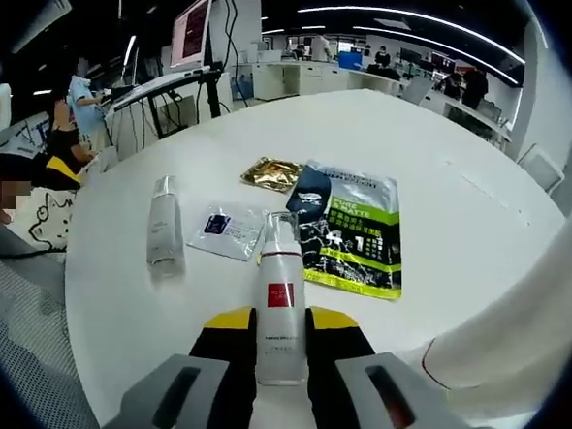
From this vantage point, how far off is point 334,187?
22.3 centimeters
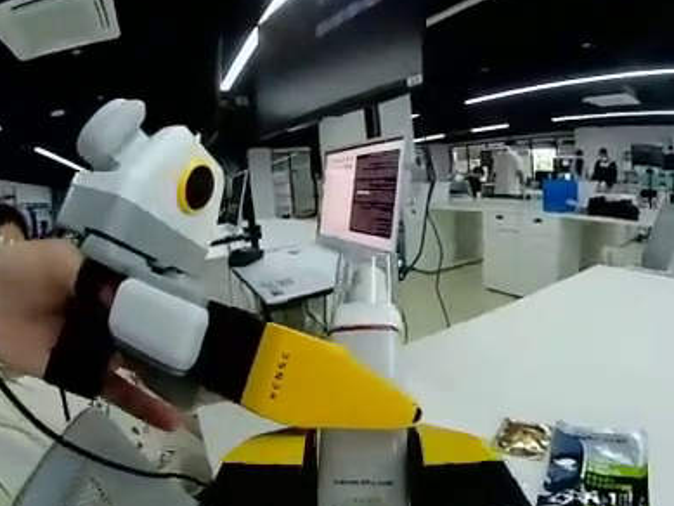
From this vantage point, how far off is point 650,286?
70.7 centimeters
